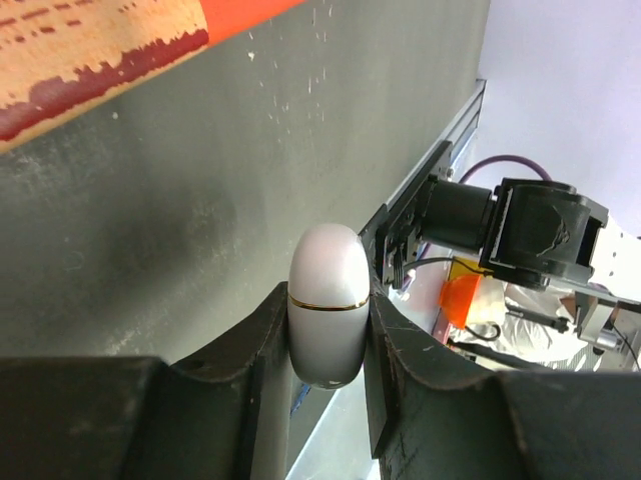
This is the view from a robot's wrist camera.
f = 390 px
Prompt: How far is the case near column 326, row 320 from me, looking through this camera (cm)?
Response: 9.8

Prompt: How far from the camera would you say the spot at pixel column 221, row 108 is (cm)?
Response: 12.6

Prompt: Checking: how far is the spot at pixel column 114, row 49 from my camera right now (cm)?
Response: 7.8

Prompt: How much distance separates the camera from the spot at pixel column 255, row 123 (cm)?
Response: 14.4

